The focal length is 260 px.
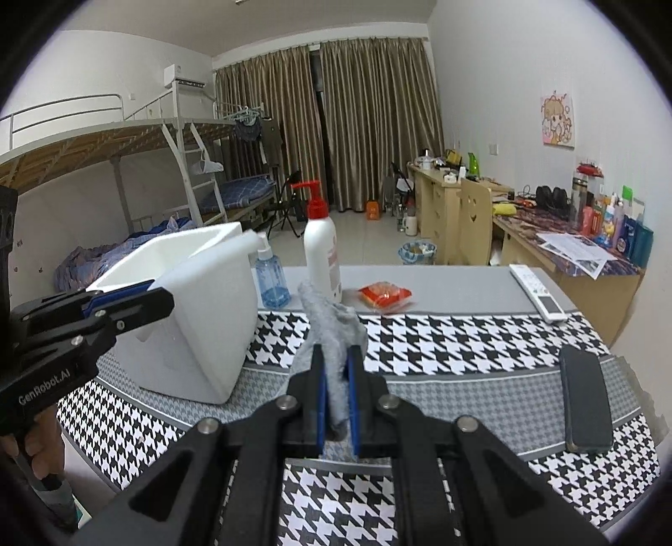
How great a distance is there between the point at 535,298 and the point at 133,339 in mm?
551

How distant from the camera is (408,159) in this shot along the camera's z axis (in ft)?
10.33

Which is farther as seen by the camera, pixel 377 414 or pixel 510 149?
pixel 510 149

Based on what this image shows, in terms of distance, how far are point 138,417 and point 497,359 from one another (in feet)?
1.50

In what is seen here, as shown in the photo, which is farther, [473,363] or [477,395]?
[473,363]

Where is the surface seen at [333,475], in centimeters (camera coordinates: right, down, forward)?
(-0.3, 16.3, 17.8)

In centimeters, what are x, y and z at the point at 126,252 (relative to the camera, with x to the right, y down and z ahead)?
(-124.0, -19.7, 113.4)

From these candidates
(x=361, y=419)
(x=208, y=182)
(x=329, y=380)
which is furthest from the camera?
(x=208, y=182)

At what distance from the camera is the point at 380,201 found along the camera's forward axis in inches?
133.72

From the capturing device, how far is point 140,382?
0.25 meters

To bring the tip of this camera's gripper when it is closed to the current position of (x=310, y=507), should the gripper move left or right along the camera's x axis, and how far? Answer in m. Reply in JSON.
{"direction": "left", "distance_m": 0.023}

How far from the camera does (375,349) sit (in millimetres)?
313

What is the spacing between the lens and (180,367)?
0.21m

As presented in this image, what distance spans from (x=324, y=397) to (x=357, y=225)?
3083 millimetres

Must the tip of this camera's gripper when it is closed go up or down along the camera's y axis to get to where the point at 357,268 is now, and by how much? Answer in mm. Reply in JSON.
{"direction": "up", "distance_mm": 72}

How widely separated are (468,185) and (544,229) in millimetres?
414

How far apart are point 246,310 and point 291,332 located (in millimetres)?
80

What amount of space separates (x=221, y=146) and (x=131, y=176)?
6.034ft

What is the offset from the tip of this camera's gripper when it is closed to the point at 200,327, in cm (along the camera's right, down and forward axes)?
(-12.9, 0.2, 8.5)

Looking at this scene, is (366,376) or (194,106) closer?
(366,376)

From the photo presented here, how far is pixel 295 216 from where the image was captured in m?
3.30

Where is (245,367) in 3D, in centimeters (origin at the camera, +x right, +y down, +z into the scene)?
(-11.6, 10.3, 30.1)

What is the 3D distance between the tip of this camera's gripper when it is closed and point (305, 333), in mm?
227

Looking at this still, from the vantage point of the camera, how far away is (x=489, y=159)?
1.69 m

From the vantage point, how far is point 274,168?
10.921 feet

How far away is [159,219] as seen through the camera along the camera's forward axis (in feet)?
6.63

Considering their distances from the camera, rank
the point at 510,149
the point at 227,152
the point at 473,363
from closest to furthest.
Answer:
the point at 473,363
the point at 510,149
the point at 227,152
